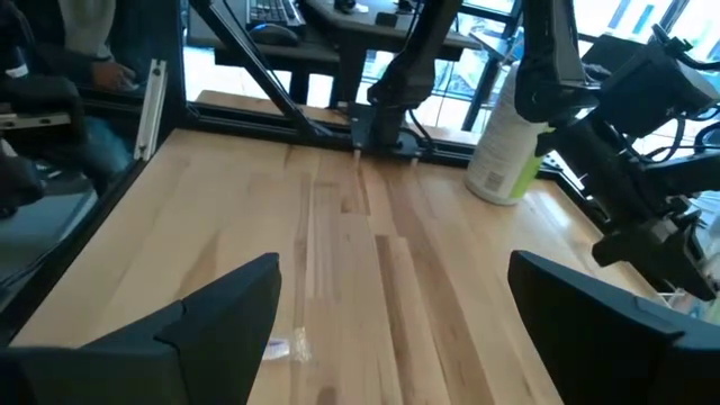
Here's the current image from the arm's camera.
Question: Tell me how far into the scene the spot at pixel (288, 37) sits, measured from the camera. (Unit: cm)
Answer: About 88.9 centimeters.

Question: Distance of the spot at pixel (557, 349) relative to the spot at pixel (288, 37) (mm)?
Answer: About 947 millimeters.

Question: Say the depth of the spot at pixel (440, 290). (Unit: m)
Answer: About 0.426 meters.

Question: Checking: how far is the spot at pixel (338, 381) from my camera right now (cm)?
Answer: About 31.1 centimeters.

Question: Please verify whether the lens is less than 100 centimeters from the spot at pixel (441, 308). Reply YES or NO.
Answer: YES.

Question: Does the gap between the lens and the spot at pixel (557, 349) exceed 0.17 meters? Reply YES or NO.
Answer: NO.

